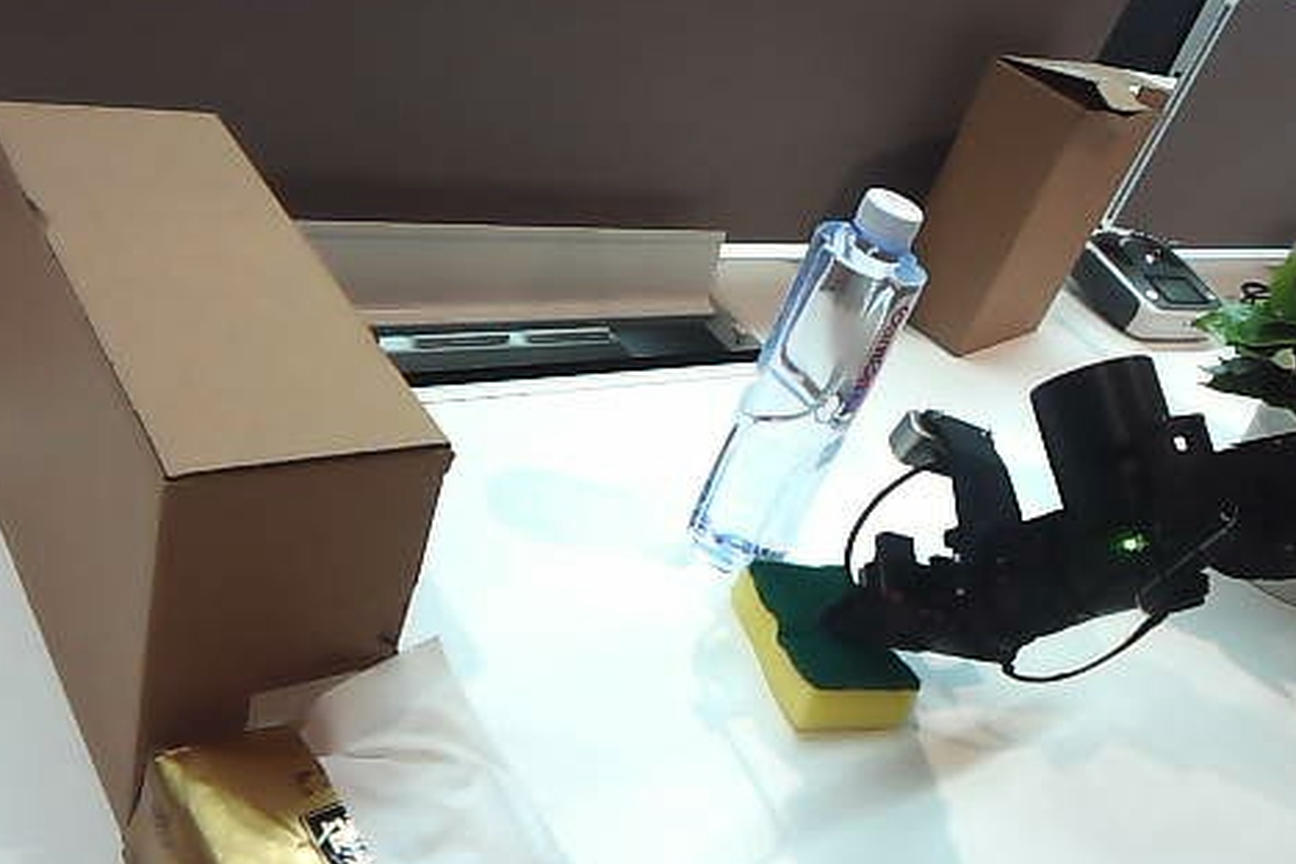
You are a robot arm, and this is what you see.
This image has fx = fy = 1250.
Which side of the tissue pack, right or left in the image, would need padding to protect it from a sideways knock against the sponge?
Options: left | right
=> right
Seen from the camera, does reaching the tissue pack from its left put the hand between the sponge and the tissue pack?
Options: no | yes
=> no
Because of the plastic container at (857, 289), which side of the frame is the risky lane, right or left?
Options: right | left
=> right
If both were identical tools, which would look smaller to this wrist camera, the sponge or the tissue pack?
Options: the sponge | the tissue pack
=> the sponge
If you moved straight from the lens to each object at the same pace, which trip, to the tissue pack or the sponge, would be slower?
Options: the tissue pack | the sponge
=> the sponge
